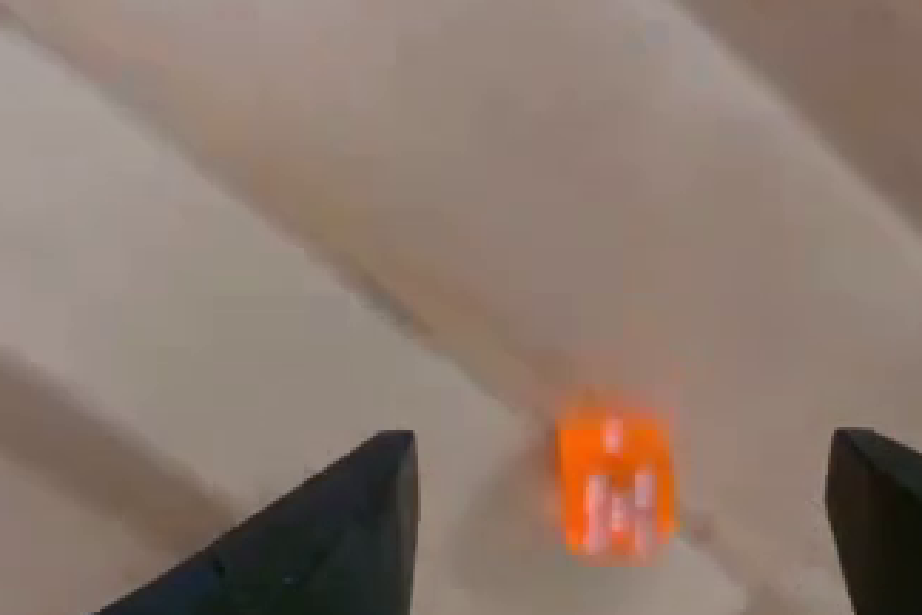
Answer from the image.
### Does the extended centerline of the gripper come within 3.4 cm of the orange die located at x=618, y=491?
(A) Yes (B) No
A

